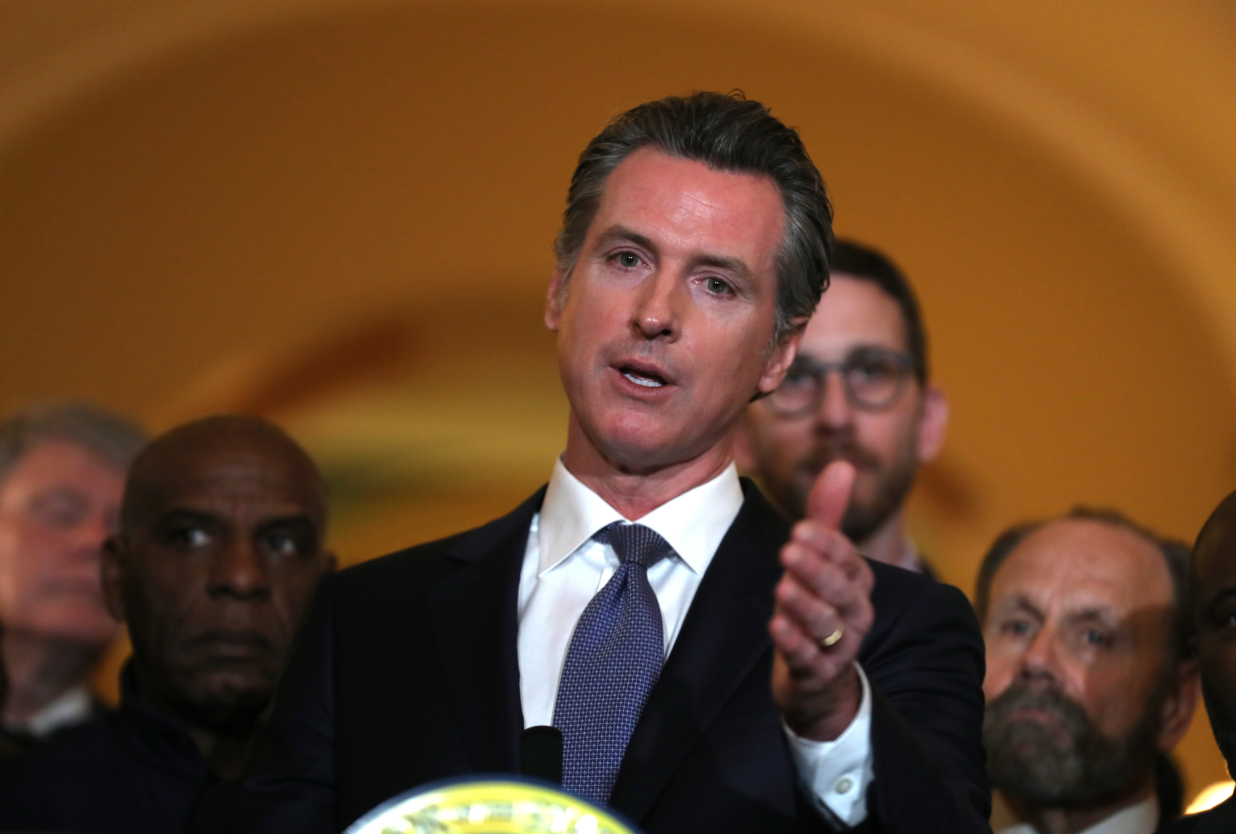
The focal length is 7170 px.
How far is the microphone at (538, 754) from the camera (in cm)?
418.4
